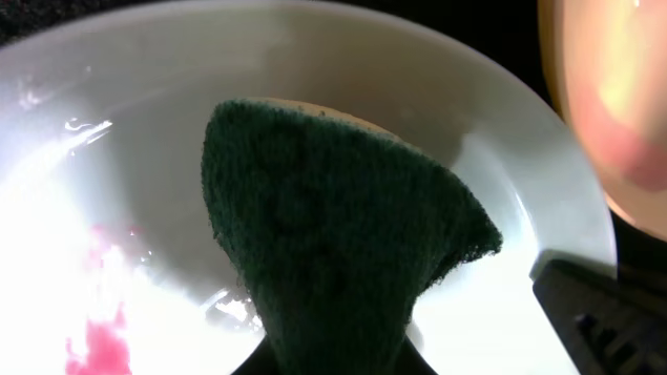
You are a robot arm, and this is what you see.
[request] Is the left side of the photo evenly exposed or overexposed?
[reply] Overexposed, with bright glare
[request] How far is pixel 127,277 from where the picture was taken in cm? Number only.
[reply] 9
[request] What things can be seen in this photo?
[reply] A sponge with a rough scrubbing surface, a shiny white dish with pinkish-red marks, part of a peach-coloured object and dark gripper parts.
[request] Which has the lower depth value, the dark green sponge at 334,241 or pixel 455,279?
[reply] dark green sponge at 334,241
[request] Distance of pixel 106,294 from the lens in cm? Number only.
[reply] 9
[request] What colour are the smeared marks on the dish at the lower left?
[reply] Pinkish red
